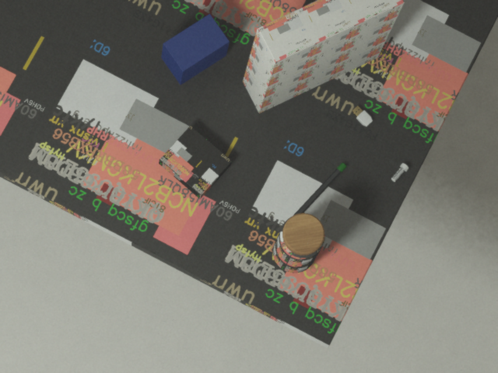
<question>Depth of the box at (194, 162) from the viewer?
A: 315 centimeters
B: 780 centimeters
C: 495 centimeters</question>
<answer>A</answer>
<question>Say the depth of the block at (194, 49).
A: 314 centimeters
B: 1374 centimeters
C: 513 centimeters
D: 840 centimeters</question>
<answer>A</answer>
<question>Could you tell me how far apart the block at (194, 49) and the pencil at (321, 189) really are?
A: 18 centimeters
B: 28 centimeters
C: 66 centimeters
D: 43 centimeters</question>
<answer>B</answer>
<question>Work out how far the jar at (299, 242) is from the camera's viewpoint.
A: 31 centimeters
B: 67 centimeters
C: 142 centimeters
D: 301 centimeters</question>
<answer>D</answer>
